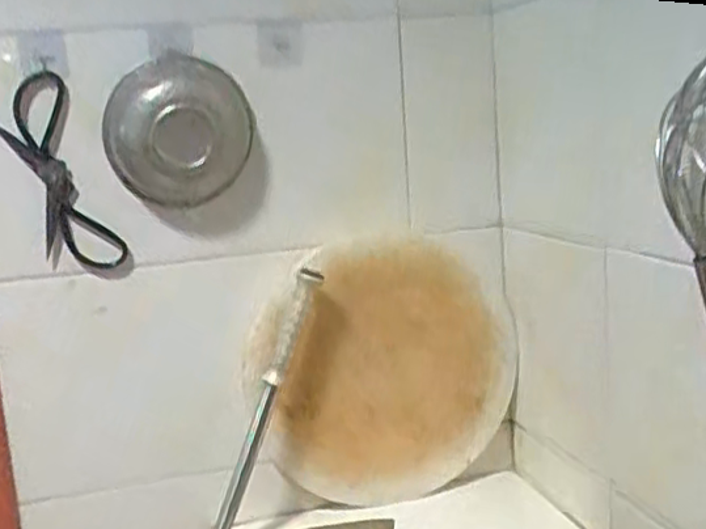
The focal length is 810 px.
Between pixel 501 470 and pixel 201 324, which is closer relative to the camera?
pixel 201 324

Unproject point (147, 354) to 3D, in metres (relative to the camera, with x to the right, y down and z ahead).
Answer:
(-0.276, 0.120, 1.079)

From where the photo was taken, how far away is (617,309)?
106.1 cm

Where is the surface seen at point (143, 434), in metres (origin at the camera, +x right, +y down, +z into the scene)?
(-0.292, 0.236, 1.119)

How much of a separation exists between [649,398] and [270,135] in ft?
2.004

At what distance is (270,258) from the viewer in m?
1.025

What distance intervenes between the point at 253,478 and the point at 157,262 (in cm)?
33.3

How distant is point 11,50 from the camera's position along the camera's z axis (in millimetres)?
896

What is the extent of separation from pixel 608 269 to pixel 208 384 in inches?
21.01

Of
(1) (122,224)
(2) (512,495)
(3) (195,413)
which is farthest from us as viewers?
(2) (512,495)

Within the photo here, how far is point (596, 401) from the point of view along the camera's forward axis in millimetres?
1168

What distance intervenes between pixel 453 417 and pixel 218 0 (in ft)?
2.091

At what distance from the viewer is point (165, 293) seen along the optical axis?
3.344ft

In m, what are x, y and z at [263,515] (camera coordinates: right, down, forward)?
(-0.124, 0.348, 1.120)

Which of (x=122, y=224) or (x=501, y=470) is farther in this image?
(x=501, y=470)

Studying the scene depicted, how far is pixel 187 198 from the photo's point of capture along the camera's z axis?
98.3cm

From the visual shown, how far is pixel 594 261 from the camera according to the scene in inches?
40.63

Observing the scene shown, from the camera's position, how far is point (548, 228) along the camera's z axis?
3.606 feet

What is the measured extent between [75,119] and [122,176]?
0.082 m

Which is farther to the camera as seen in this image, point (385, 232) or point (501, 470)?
point (501, 470)

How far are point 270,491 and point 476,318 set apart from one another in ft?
1.217

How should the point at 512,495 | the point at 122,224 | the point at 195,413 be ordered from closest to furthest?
the point at 122,224 → the point at 195,413 → the point at 512,495

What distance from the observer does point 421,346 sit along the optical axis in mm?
1092
